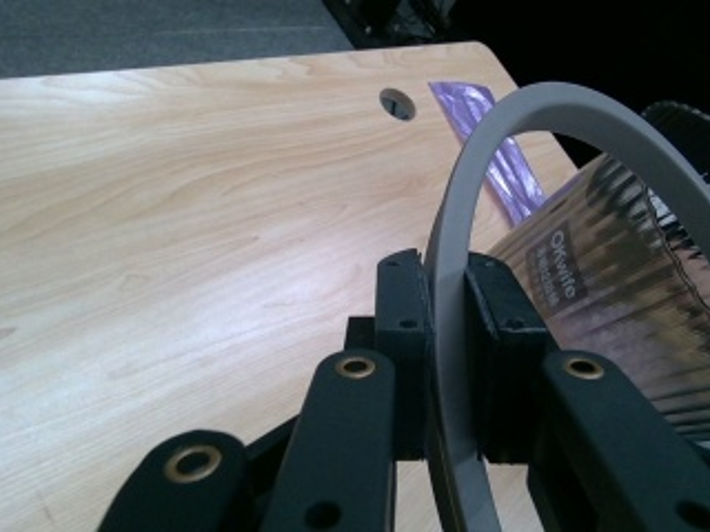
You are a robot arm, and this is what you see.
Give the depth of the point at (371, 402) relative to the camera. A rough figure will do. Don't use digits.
sixty-five millimetres
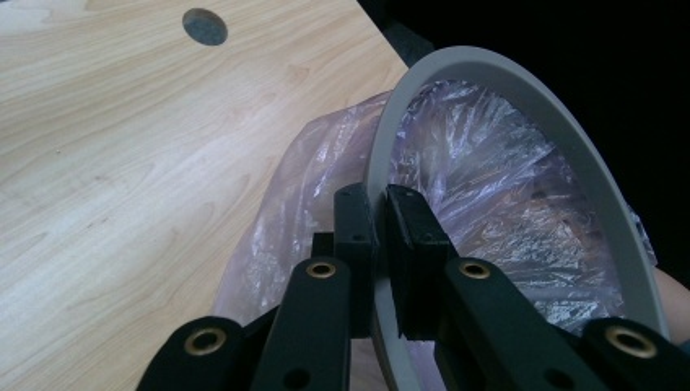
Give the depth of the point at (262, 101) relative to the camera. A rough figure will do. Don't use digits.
four hundred twelve millimetres
